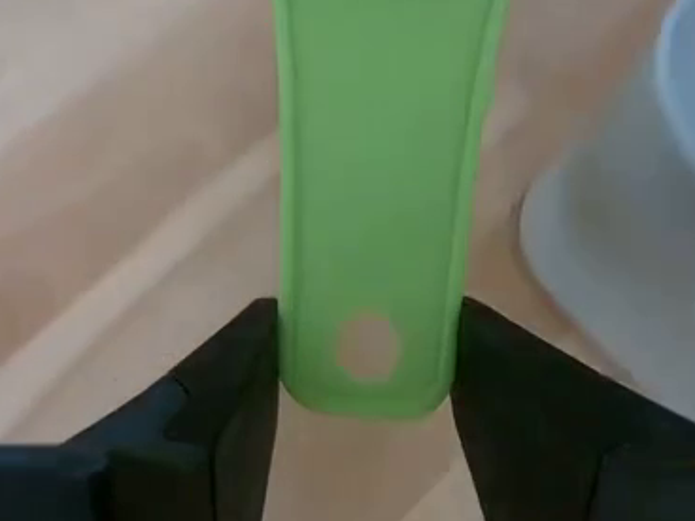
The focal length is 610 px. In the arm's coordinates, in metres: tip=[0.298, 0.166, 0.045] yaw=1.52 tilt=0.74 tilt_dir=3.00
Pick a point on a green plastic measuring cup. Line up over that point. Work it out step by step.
Green plastic measuring cup: pixel (384, 133)
Spot straight below the gripper: (360, 319)
Offset right in the image ≈ 0.000 m
Offset up in the image ≈ 0.023 m
Image right, in the arm's axes = (cos(yaw), sin(yaw)) = (cos(1.52), sin(1.52)) = (0.051, 0.999)
Image up, in the arm's axes = (-sin(yaw), cos(yaw)) = (-0.999, 0.051)
Move = offset right × image right + offset up × image up = 0.000 × (0.051, 0.999) + 0.023 × (-0.999, 0.051) = (-0.023, 0.001) m
New position = tip + move = (0.298, 0.166) + (-0.023, 0.001) = (0.275, 0.167) m
Distance to move = √((-0.023)² + 0.001²) = 0.023 m
Lined up before the move (within 0.02 m)? 0.023 ≥ 0.02, so no
